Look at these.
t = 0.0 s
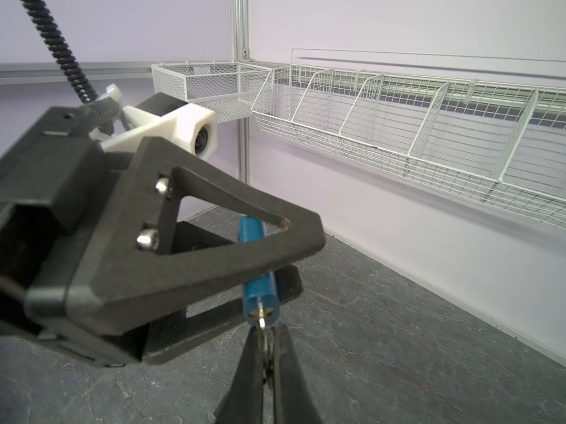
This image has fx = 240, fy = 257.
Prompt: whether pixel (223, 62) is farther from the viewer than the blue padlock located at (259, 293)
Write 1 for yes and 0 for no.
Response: 1

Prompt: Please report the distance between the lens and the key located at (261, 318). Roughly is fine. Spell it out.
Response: ninety-two millimetres

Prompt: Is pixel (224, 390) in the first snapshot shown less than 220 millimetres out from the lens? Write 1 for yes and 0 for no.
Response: 0

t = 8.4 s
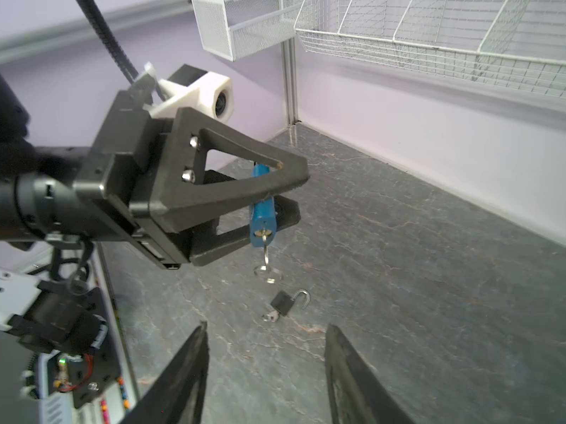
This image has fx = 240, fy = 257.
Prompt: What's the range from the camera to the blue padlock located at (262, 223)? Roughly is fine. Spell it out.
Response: one hundred thirty-two millimetres

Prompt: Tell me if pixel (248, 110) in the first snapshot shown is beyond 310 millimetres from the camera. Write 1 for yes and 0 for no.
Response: 1

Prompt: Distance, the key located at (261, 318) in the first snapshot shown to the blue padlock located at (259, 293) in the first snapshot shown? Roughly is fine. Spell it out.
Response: nine millimetres

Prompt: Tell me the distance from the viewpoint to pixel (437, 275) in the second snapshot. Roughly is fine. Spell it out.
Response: four hundred fifty-three millimetres

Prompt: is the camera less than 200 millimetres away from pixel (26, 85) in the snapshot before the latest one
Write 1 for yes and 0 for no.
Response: 0

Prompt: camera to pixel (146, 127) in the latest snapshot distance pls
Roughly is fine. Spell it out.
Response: one hundred nine millimetres

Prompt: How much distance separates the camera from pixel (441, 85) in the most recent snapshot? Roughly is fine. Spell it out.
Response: five hundred twenty-two millimetres

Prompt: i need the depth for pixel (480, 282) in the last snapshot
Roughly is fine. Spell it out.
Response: four hundred thirty-seven millimetres

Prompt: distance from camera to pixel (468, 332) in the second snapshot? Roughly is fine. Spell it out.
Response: three hundred ninety-one millimetres

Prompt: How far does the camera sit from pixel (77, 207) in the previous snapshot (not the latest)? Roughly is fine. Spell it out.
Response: sixty-eight millimetres

